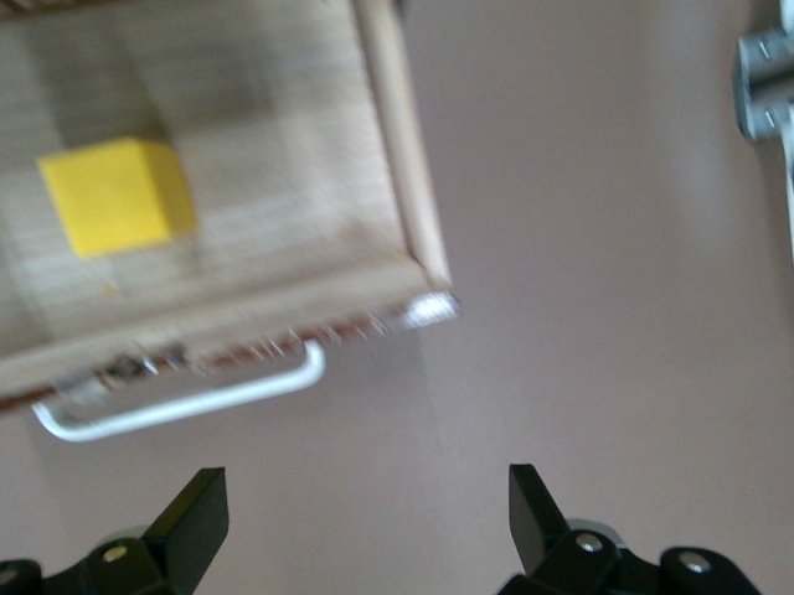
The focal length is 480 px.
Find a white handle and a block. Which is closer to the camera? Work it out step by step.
White handle: pixel (187, 402), depth: about 41.9 cm
Block: pixel (115, 193), depth: about 23.7 cm
Depths: 23.7 < 41.9
Closer to the camera: block
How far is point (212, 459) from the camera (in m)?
0.434
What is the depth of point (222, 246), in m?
0.294
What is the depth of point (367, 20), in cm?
24.7
